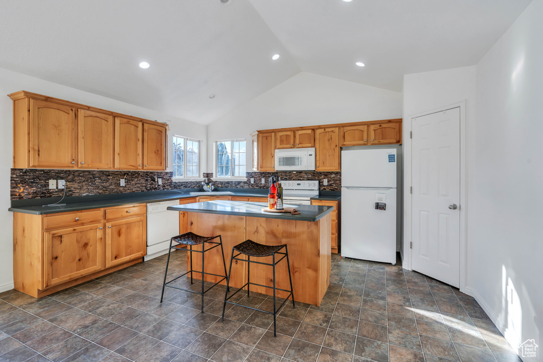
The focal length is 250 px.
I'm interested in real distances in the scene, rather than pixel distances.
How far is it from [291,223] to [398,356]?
49.8 inches

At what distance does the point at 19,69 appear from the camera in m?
2.70

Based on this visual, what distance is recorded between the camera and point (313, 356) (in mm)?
1710

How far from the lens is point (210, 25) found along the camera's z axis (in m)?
2.95

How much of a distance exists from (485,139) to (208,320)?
120 inches

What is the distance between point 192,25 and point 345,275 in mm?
3567

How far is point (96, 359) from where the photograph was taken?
1690 mm

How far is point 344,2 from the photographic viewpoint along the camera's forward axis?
224cm

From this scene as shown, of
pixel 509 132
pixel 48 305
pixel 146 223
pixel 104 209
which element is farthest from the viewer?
pixel 146 223

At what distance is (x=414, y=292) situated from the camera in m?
2.68

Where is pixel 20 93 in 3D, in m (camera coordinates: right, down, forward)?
(-2.61, -0.92, 2.57)

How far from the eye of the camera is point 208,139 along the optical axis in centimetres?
585

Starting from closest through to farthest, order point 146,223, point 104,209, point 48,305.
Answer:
1. point 48,305
2. point 104,209
3. point 146,223

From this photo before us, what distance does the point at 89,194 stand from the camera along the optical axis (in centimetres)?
343

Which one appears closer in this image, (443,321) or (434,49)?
(443,321)

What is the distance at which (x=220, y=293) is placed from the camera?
267 centimetres

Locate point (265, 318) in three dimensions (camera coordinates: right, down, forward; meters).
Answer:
(-0.05, 1.22, 2.19)

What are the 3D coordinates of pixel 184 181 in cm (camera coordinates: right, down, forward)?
(-181, 1, 518)

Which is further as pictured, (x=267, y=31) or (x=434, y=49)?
(x=267, y=31)

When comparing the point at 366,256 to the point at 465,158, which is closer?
the point at 465,158

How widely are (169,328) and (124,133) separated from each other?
2.78 m

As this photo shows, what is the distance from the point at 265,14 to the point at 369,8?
1274mm

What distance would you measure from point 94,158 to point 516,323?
4500 millimetres
